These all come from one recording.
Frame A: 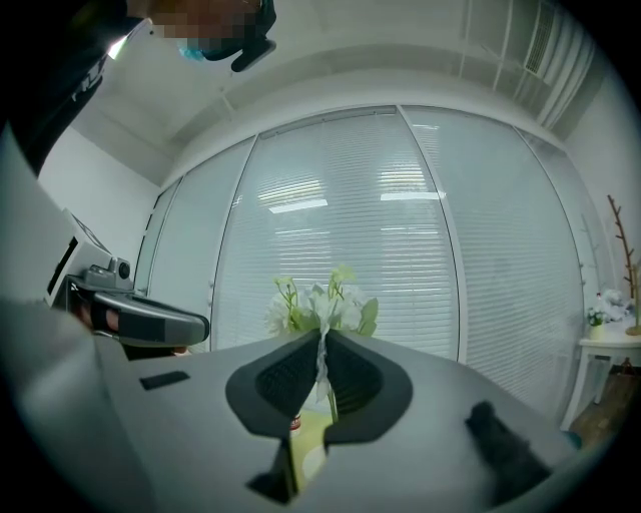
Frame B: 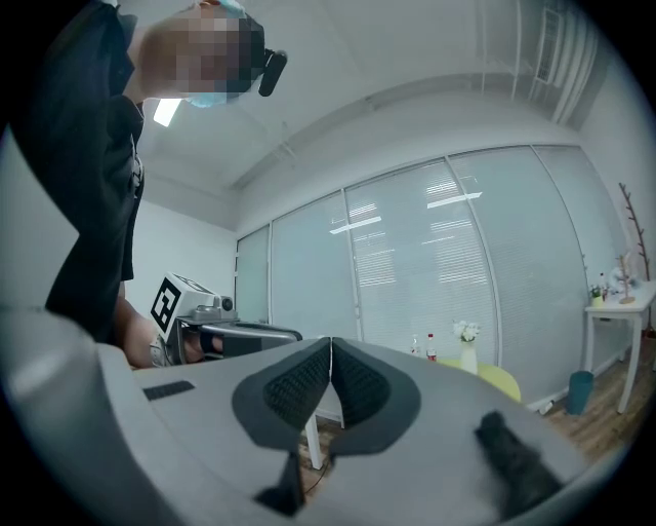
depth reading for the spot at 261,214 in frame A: 751mm
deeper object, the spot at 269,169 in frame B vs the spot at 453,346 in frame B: The spot at 269,169 in frame B
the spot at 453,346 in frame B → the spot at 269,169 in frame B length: 3500mm
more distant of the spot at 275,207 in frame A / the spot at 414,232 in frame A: The spot at 275,207 in frame A
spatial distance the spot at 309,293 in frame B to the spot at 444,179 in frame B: 1692mm
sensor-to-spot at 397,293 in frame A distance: 495mm
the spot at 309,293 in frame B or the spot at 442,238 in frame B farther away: The spot at 309,293 in frame B
